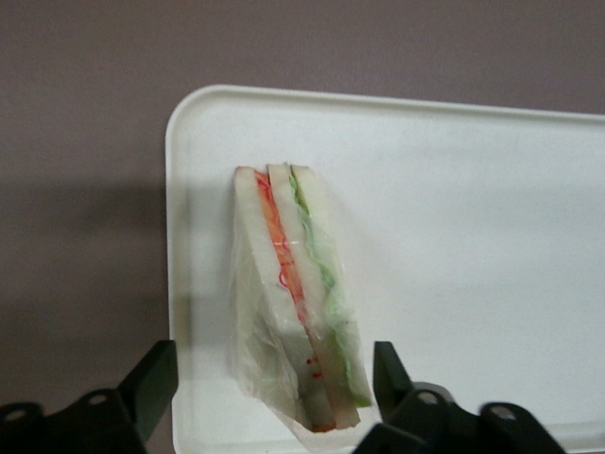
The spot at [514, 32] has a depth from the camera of 246 millimeters.
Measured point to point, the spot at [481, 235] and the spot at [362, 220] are 92 millimeters apart.
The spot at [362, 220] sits 254 millimeters from the camera.
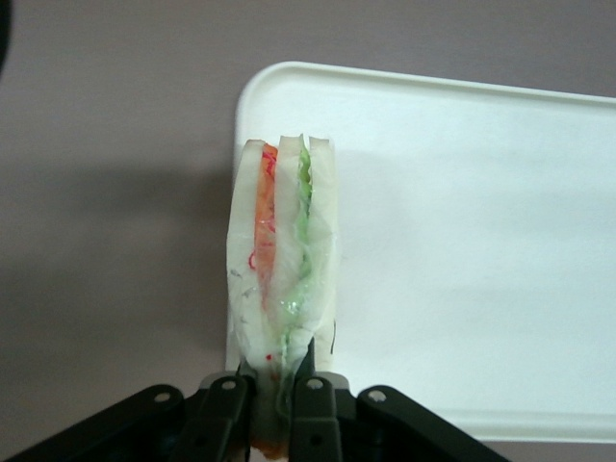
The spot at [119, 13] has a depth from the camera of 230 millimeters.
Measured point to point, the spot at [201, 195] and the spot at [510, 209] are 225 millimeters apart.
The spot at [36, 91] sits 237 millimeters from the camera.
